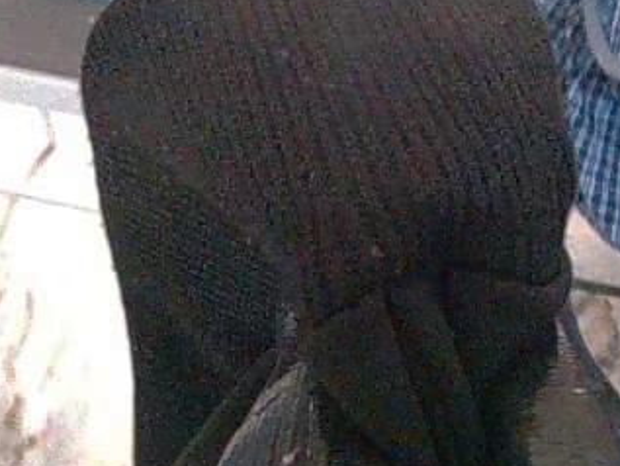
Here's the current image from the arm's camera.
[INFO] depth at the black knitted garment at (339, 163) (inches): 2.7
[INFO] point (44, 439) observed depth (inches): 36.0
[INFO] greater camera distance (point (102, 455), point (259, 243)): point (102, 455)
